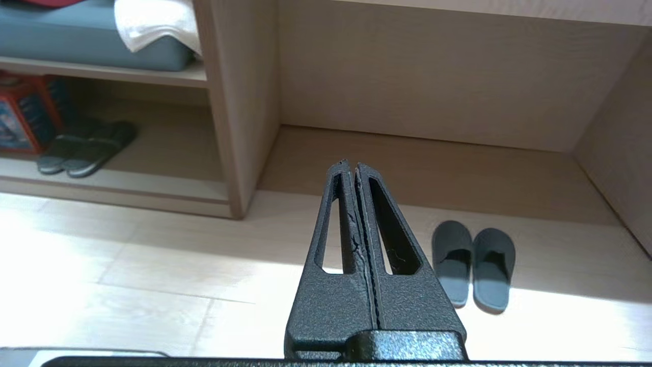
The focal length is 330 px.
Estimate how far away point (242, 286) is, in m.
0.812
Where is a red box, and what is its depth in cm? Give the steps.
Location: (28, 131)
Edges: (28, 83), (28, 152)
Size in pixels = 152 - 83 = 69 px
Actual size: about 20.6 cm
Depth = focal length * actual size / size in pixels = 330 * 20.6 / 69 = 98.5 cm
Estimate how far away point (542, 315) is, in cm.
79.3
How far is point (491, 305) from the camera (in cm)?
78.3
